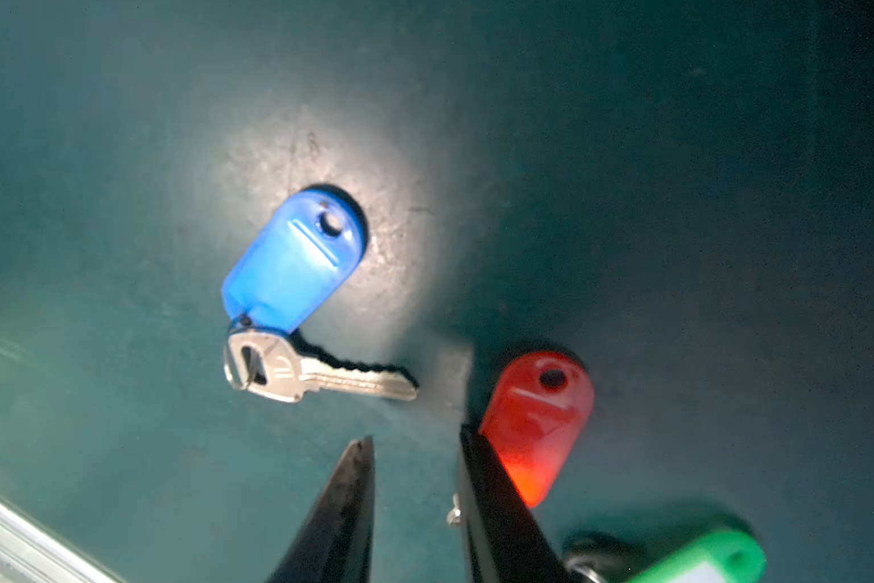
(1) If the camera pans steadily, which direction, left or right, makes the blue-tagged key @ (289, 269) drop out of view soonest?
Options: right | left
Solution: right
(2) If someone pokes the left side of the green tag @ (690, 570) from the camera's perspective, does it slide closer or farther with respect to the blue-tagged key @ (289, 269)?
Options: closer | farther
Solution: farther
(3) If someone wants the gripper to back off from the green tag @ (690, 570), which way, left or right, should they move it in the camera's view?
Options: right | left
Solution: left
